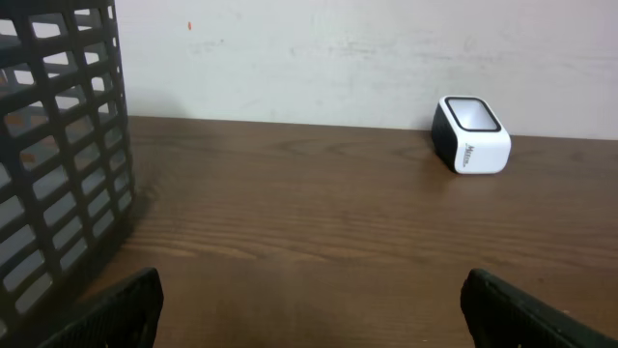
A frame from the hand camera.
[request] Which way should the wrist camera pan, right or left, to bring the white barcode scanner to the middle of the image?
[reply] right
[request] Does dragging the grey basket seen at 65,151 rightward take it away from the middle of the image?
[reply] no
